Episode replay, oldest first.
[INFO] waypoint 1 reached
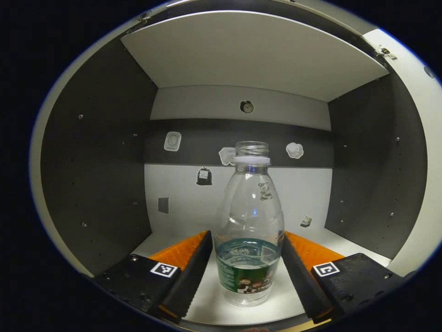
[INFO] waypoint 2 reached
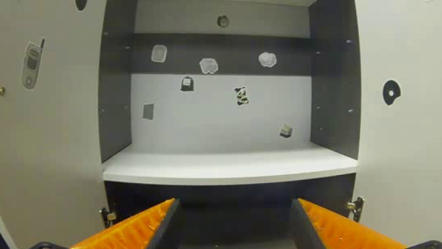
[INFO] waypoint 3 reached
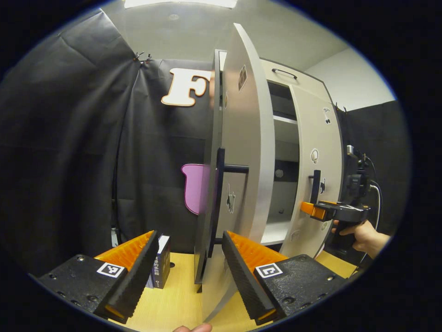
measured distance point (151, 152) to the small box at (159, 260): 51.7 centimetres
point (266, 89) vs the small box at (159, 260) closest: point (266, 89)
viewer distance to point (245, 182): 15.8 centimetres
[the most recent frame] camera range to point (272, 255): 9.2 centimetres
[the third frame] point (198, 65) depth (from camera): 66.3 centimetres
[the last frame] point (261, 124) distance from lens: 12.5 centimetres
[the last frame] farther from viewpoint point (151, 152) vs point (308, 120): point (151, 152)
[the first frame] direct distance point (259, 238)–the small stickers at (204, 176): 23.1 centimetres
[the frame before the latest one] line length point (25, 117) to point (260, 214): 58.9 centimetres
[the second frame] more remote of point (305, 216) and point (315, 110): point (315, 110)
